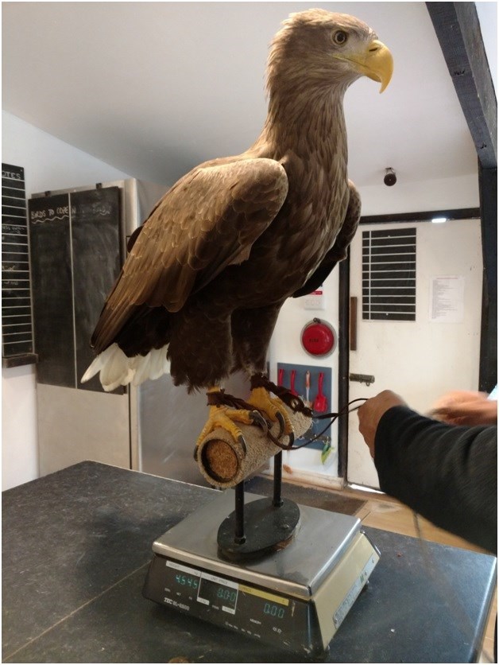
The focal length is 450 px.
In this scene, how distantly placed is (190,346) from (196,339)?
24 mm

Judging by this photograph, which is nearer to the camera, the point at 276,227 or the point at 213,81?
the point at 276,227

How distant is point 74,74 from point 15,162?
69 cm

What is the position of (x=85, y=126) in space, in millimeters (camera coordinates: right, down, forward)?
(-790, -989, 2162)

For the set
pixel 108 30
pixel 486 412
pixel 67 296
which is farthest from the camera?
pixel 67 296

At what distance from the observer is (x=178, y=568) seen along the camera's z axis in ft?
2.87

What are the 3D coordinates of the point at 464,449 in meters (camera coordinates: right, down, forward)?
(0.28, 0.15, 0.60)

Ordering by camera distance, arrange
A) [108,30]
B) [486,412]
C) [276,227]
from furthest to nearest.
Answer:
1. [108,30]
2. [276,227]
3. [486,412]

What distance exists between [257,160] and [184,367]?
48 cm

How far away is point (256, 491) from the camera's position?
2.69 metres

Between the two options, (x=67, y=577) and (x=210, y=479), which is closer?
(x=210, y=479)

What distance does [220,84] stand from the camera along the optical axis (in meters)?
1.66

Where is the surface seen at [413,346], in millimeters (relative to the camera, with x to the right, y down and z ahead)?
(922, 78, 2521)

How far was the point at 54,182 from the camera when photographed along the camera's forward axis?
2.42 meters

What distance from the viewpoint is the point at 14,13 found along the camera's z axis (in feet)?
4.91

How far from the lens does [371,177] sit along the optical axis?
94.0 inches

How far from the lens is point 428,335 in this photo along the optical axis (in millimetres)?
2475

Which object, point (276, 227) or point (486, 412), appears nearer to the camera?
point (486, 412)

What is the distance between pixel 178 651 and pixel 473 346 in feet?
6.88

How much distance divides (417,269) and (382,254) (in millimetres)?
211

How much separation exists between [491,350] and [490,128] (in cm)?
109

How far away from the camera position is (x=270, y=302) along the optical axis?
3.38 ft

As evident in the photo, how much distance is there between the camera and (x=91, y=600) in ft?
2.99
